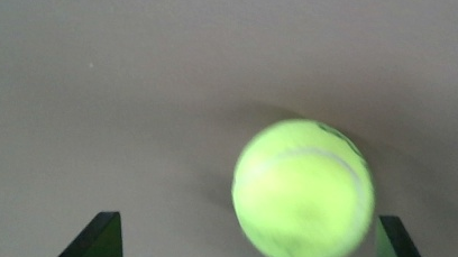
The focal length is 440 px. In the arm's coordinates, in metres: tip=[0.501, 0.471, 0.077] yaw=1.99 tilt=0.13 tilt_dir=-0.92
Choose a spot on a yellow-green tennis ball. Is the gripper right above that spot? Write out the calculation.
Yellow-green tennis ball: at (302, 191)
Spot straight below the gripper: (264, 190)
Error right in the image ~ 0.017 m
Error up in the image ~ 0.001 m
Image right, in the arm's axes = (cos(yaw), sin(yaw)) = (cos(1.99), sin(1.99)) = (-0.407, 0.913)
Image up, in the arm's axes = (-sin(yaw), cos(yaw)) = (-0.913, -0.407)
Move = error right * image right + error up * image up = 0.017 * (-0.407, 0.913) + 0.001 * (-0.913, -0.407) = (-0.008, 0.015) m
Goal = tip + move = (0.501, 0.471) + (-0.008, 0.015) = (0.493, 0.486) m
Distance to move = sqrt((-0.008)**2 + 0.015**2) = 0.017 m
Lined up (within 0.02 m)? 0.017 < 0.02, so yes
